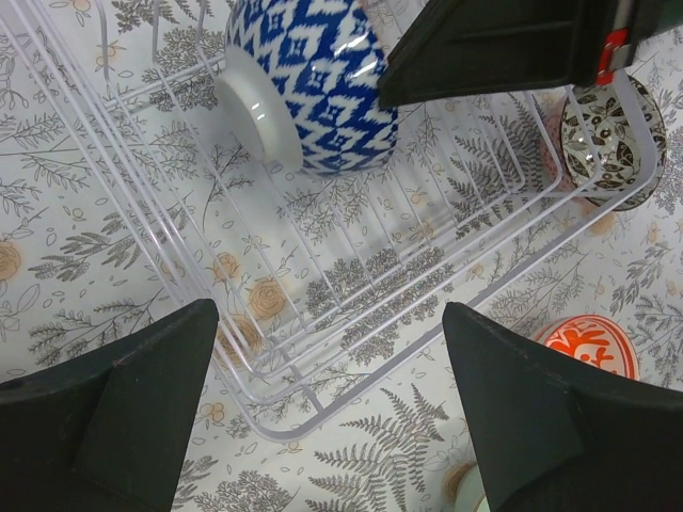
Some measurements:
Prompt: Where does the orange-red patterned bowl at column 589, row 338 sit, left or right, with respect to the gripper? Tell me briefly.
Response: Right!

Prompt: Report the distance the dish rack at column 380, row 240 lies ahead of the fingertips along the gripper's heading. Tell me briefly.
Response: Close to 14.9 centimeters.

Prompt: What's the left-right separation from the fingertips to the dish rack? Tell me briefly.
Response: From here, 3.9 centimeters right.

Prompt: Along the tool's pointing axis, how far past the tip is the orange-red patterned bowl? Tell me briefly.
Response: 9.9 centimeters ahead.

